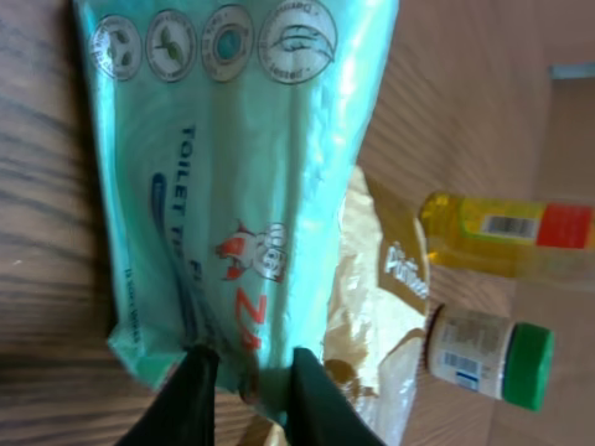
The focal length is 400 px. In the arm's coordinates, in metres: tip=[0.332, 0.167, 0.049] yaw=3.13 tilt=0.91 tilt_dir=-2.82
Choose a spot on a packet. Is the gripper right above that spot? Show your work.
Packet: at (234, 84)
Spot straight below the gripper: (136, 312)
Gap right in the picture ≈ -0.007 m (measured parallel to the ground, though from here the point appears right of the landing spot)
Gap up in the picture ≈ 0.064 m
Picture right, in the arm's axes = (cos(yaw), sin(yaw)) = (cos(3.13), sin(3.13)) = (-1.000, 0.012)
Picture up, in the arm's axes = (-sin(yaw), cos(yaw)) = (-0.012, -1.000)
Move = gap right × picture right + gap up × picture up = -0.007 × (-1.000, 0.012) + 0.064 × (-0.012, -1.000) = (0.006, -0.064) m
Goal = tip + move = (0.332, 0.167) + (0.006, -0.064) = (0.338, 0.103) m
Length of the move = √(0.006² + (-0.064)²) = 0.064 m
Lined up (within 0.02 m)? 0.064 ≥ 0.02, so no
